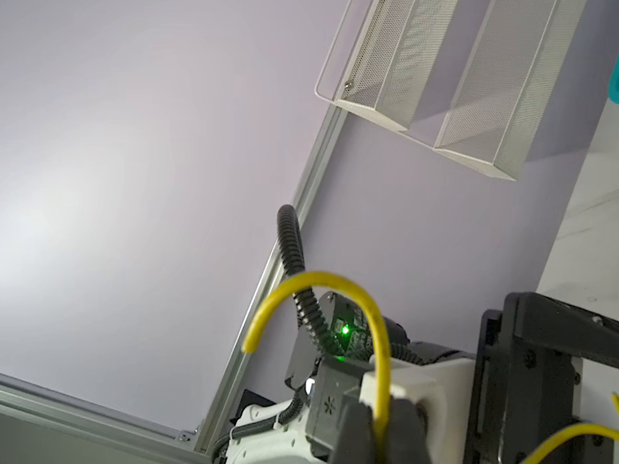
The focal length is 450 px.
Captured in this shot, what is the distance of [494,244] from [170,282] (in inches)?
20.27

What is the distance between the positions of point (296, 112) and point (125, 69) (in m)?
0.251

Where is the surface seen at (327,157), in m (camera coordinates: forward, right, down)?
(0.684, 0.030, -0.109)

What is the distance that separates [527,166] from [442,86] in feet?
0.640

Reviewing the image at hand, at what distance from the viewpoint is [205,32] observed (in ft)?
2.192

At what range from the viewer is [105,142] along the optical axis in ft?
2.292

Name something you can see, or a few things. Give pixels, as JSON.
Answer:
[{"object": "yellow cable", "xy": [328, 276]}]

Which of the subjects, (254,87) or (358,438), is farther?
(254,87)

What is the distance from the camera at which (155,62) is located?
677 millimetres

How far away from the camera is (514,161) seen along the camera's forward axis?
1.816 feet

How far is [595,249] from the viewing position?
22.63 inches

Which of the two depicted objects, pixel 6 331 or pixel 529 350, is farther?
pixel 6 331

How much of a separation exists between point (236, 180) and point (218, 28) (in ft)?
0.704

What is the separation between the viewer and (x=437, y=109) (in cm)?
67.3

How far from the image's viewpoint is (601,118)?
0.638 metres

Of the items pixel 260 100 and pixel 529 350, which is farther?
pixel 260 100

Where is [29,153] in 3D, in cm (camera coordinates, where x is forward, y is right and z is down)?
(70.2, -39.3, -11.1)

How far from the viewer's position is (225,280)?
0.736 meters
